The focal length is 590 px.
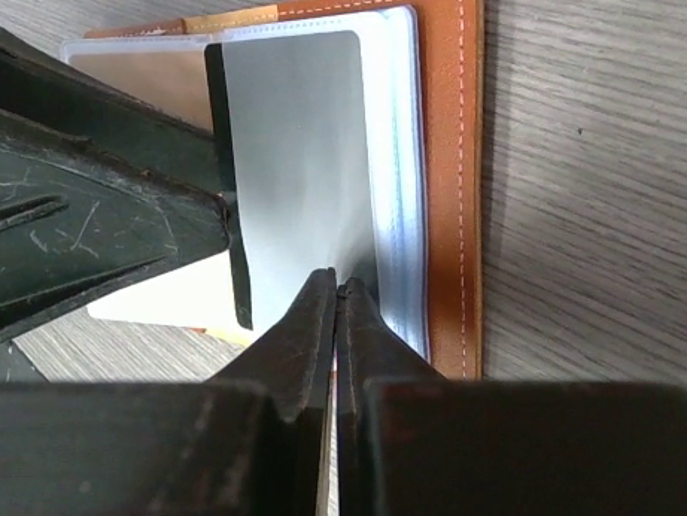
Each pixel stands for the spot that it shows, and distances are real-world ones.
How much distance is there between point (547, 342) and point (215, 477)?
0.110 metres

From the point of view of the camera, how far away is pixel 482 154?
0.128 m

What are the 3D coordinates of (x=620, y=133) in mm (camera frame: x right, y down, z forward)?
(53, -24, 109)

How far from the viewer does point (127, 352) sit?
0.254 metres

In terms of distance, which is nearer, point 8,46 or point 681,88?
point 681,88

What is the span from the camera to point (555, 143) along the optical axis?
4.63 inches

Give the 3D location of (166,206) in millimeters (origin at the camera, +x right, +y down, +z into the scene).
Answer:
(-39, -11, 129)

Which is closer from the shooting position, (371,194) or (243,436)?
(243,436)

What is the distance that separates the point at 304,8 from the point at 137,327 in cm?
15.4

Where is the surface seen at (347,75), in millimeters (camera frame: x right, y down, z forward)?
(1, -42, 131)

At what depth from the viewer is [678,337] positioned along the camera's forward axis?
0.367 ft

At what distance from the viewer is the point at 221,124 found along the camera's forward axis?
160mm

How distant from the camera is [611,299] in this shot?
0.387 feet

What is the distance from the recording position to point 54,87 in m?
0.151

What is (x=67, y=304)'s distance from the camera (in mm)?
132

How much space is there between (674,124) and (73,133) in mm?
145

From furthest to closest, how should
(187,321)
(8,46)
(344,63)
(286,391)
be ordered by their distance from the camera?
(187,321) > (8,46) > (344,63) > (286,391)

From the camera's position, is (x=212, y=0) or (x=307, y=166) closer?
(x=307, y=166)

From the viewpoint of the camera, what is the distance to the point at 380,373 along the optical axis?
8.5 centimetres

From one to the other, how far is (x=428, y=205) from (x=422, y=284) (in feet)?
0.062

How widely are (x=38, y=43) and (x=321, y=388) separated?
23.6 cm

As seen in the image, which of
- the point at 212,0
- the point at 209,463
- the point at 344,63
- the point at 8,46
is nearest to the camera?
the point at 209,463

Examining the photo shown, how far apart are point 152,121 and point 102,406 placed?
0.459 feet
